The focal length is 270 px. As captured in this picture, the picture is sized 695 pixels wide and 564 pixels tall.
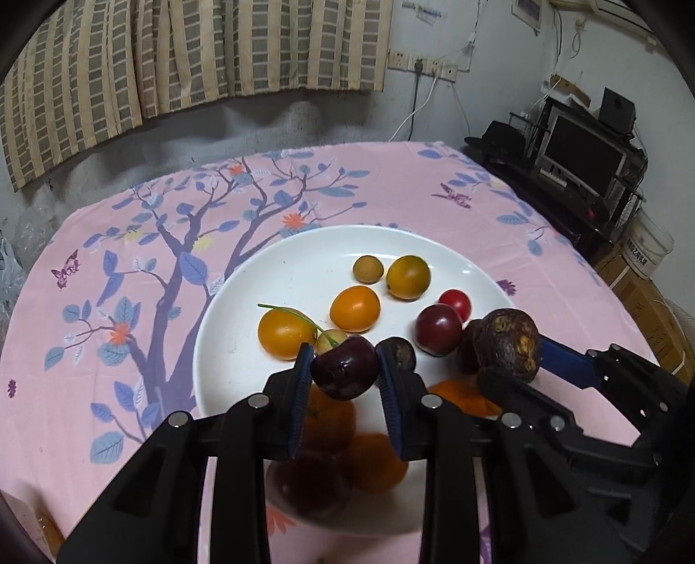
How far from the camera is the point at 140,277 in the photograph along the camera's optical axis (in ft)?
0.74

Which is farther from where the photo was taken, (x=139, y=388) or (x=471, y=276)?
(x=471, y=276)

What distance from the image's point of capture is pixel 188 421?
0.211 feet

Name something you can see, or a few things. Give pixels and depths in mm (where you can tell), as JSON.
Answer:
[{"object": "wrinkled purple passion fruit", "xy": [506, 343], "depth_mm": 108}, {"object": "pink flowered tablecloth", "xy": [109, 304]}, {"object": "monitor", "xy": [582, 156]}, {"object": "dark cherry", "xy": [345, 371], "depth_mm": 99}, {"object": "white plate", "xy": [243, 304], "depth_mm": 197}]

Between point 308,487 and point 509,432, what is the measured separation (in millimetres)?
82

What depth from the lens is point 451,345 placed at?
17.5 centimetres

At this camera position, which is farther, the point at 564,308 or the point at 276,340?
the point at 564,308

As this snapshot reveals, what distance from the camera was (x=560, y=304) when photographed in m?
0.23

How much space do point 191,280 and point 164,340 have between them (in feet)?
0.23

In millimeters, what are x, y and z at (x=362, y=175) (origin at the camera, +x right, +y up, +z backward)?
(30, 177, -403)

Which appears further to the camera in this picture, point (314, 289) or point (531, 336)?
point (314, 289)

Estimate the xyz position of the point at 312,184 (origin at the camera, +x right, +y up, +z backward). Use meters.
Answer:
(-0.045, 0.146, -0.366)

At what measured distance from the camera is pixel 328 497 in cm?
8.9

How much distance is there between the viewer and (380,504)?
0.386ft

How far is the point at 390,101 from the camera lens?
0.82 metres

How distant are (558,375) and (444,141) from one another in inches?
45.52

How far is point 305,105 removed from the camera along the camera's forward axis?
74.6cm

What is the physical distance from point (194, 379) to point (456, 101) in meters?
1.27
